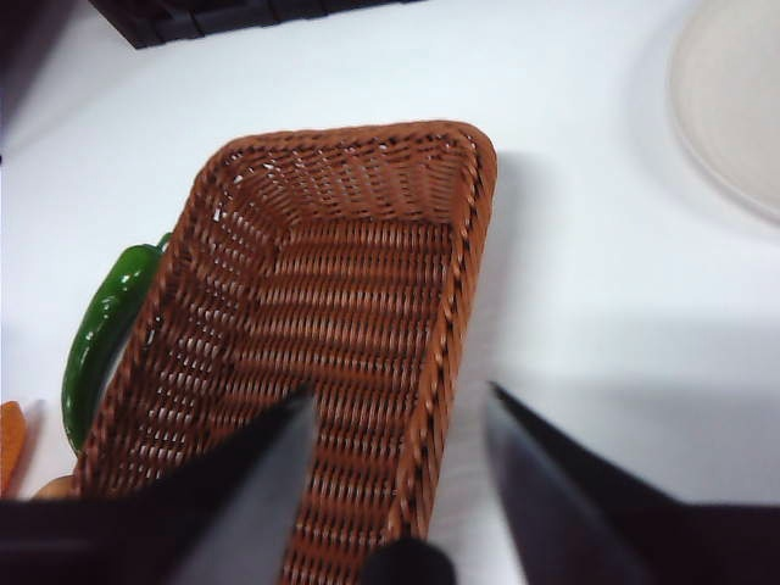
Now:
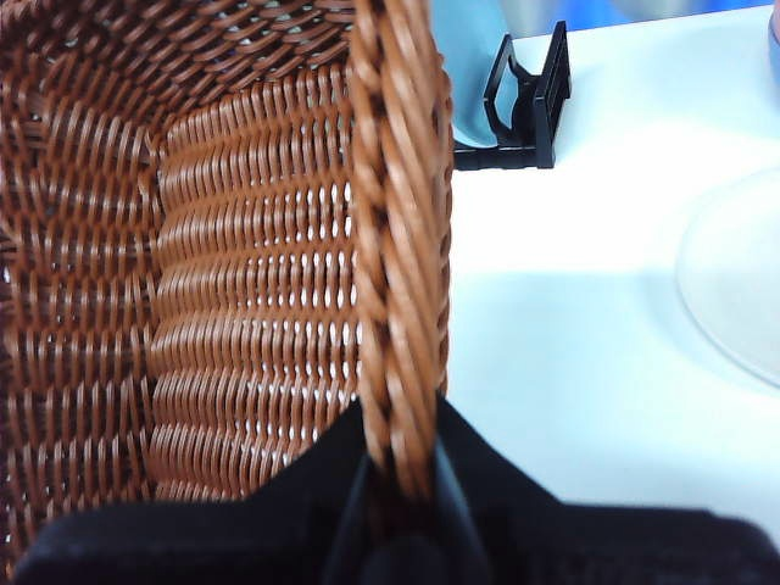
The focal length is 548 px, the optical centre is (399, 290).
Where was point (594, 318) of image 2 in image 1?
[562, 169]
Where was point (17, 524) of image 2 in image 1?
out of view
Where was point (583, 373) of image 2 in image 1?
[548, 238]
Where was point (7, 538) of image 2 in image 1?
out of view
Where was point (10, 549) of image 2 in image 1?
out of view
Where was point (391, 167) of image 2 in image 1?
moved
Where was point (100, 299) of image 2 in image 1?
out of view
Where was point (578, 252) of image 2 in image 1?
[544, 88]
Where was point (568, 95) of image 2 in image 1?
out of view
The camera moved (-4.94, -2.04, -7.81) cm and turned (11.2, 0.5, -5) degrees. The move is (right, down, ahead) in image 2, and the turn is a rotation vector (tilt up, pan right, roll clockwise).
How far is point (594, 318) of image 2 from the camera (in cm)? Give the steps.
Match in image 1: (562, 169)
Lens distortion: small
Without the rotation = (562, 169) rotated by (-11.2, -0.5, 5) degrees = (559, 292)
Parallax in x = 559 - 594 = -35 px
Pixels from centre = 559 - 399 = 160 px
Depth = (focal length * move right - pixels from centre * move ahead) / parallax = (548 * (-4.94) - 160 * (-7.81)) / (-35) = (-2707.12 - (-1249.6)) / (-35) = -1457.52 / (-35) = 41.6 cm
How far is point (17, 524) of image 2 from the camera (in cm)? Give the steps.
Match in image 1: out of view, so can't triangulate
Depth: about 22.6 cm
